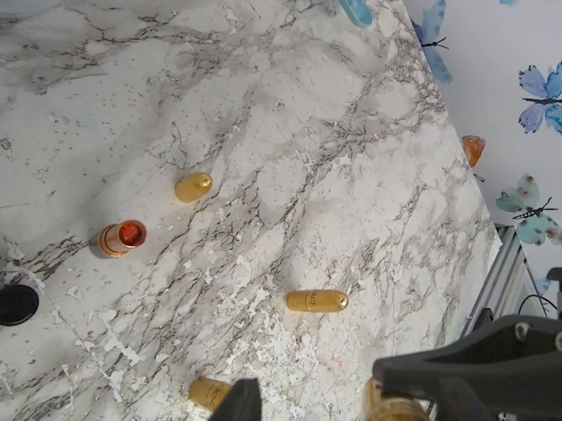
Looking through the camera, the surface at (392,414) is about ten centimetres away.
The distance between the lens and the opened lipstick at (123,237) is twenty-four centimetres.
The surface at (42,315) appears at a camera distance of twenty-seven centimetres.
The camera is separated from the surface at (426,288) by fifty centimetres.
